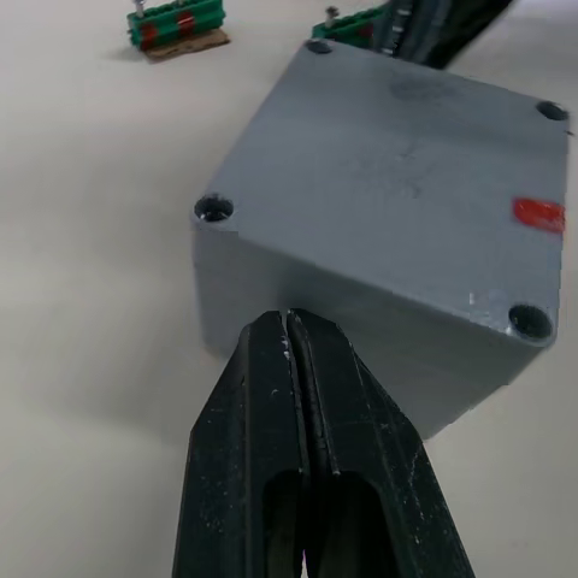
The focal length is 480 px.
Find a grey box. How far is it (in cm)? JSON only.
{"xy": [371, 183], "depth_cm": 9.7}
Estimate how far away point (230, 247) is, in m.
0.091
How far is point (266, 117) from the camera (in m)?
0.107
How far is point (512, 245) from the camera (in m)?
0.093
